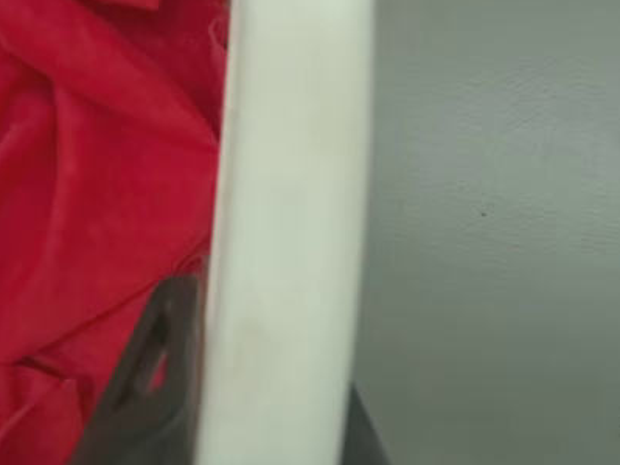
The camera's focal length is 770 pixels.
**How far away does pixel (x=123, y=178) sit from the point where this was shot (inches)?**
7.3 inches

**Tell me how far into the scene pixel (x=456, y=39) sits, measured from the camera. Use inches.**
13.7 inches

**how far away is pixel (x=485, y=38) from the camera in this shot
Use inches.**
13.6 inches

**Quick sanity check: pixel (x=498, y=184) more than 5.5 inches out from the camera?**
yes

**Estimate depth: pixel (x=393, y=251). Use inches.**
13.8 inches

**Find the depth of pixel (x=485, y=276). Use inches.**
13.7 inches

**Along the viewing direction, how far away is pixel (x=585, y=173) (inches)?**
13.5 inches

